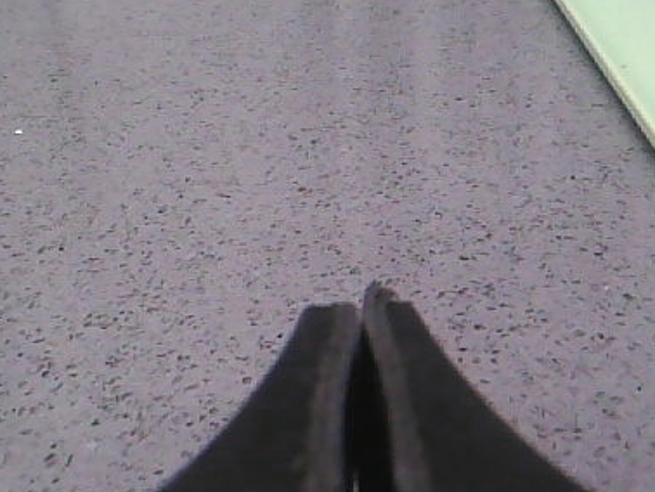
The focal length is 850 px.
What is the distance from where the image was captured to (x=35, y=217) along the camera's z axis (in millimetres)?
329

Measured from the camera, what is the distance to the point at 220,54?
1.446ft

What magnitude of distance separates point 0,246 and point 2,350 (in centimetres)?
5.9

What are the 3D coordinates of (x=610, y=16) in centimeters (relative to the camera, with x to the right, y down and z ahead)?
(15.1, -12.2, 44.0)

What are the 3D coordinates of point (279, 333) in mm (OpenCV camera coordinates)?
(-15, 27, 269)

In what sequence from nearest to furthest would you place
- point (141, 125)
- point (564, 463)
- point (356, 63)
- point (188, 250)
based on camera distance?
point (564, 463)
point (188, 250)
point (141, 125)
point (356, 63)

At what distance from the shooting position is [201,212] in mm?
322

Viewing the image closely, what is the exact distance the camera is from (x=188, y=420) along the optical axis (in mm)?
240

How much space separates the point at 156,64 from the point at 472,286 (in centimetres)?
23.7

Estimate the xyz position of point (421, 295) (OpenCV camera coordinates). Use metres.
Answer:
(0.030, 0.016, 0.273)

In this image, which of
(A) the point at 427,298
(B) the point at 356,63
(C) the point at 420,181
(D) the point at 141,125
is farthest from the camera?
(B) the point at 356,63

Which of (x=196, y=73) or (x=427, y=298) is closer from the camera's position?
(x=427, y=298)

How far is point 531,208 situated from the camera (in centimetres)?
30.6

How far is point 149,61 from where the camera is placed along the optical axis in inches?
17.39

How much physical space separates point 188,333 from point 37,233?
0.291 ft

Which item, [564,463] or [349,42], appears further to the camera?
[349,42]

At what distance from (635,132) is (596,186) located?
0.154 feet

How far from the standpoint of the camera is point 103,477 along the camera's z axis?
227 mm

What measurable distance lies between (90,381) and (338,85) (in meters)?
0.201

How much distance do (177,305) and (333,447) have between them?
19.9 centimetres

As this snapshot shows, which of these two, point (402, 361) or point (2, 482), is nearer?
point (402, 361)

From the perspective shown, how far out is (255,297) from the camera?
0.279m

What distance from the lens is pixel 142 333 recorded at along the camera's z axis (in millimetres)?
270
